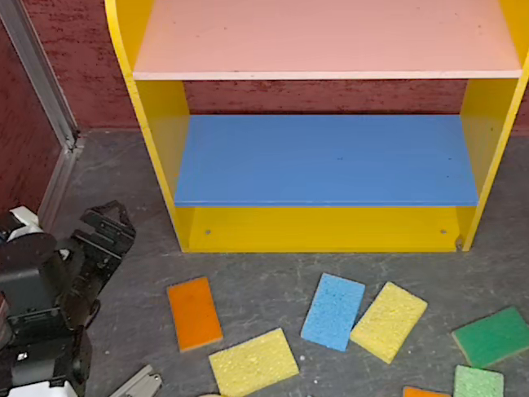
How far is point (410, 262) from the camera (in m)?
1.04
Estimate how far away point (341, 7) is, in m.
0.83
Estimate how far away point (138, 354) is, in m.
0.93
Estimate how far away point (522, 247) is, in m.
1.07
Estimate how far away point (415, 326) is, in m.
0.95
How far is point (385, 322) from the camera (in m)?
0.95
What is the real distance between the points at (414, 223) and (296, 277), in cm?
23.8
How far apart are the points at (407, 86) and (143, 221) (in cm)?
57.1
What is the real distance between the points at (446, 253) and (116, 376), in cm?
58.4
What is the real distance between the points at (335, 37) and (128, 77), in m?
0.27
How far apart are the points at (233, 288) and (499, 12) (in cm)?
60.4
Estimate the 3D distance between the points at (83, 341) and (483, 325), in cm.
61.5
